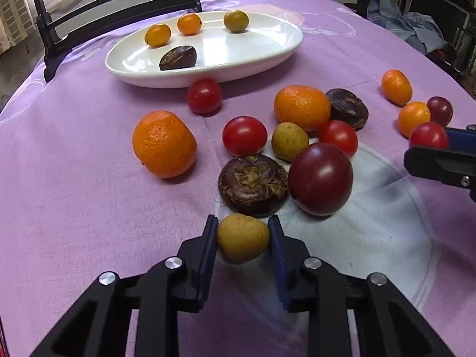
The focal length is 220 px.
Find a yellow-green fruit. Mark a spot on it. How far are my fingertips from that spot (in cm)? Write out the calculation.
Where the fingertips would meet: at (241, 225), depth: about 13.1 cm
Yellow-green fruit: at (242, 236), depth: about 10.5 cm
Ahead = object depth - fingertip depth = 10.5 - 13.1 = -2.6 cm
Right of the fingertips: about 0.0 cm
Down from the fingertips: about -0.1 cm
Total distance = sqrt(ahead^2 + right^2 + down^2) = sqrt((-2.6)^2 + 0.0^2 + (-0.1)^2) = 2.6 cm
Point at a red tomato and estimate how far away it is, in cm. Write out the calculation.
Position in the image: (244, 136)
Edges: (222, 138), (267, 132)
Size in the image = sqrt((267 - 222)^2 + (138 - 132)^2) = 45 px
True size: about 3.1 cm
Depth = focal length * true size / size in the image = 220 * 3.1 / 45 = 15.2 cm
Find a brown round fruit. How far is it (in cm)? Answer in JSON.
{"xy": [236, 20], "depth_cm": 28.6}
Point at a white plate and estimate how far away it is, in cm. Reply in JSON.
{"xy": [226, 55], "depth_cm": 24.9}
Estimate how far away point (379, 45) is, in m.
0.303
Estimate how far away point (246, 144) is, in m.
0.144
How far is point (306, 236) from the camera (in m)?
0.124
